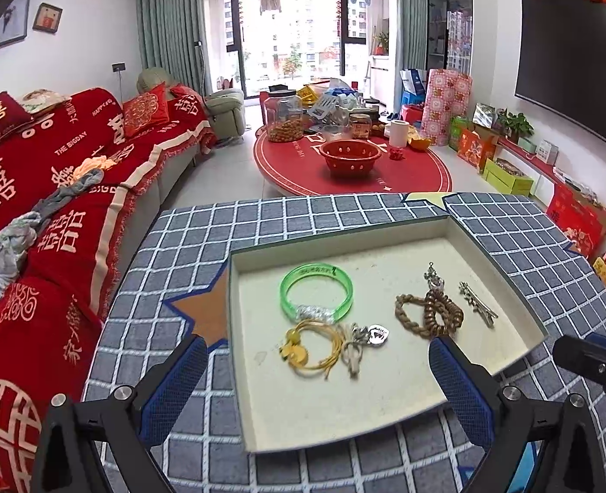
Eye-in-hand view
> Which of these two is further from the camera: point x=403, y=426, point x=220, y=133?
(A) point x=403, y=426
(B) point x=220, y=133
(B)
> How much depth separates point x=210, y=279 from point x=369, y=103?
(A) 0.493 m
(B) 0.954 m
(B)
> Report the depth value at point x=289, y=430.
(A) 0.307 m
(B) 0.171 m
(B)
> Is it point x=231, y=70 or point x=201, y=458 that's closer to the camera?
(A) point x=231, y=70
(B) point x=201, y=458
(B)
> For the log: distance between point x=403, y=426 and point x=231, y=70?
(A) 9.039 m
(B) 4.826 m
(B)
